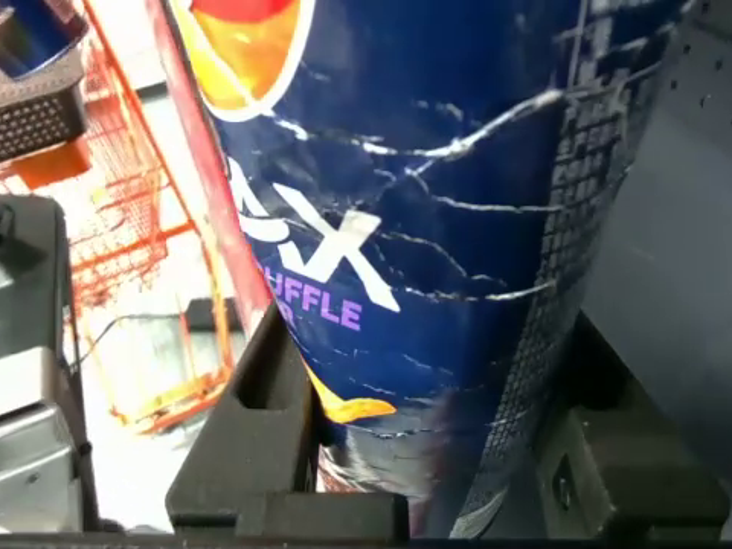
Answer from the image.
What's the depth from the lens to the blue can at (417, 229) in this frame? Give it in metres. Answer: Approx. 0.056 m
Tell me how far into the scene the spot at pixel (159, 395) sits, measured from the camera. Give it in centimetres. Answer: Approx. 111.6 cm
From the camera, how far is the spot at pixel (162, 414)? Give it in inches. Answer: Approx. 42.1 in
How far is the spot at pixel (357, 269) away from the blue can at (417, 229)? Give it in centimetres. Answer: Approx. 1.0 cm
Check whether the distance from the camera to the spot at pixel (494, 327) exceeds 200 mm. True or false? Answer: False
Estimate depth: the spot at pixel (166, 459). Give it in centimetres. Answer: Approx. 102.1 cm
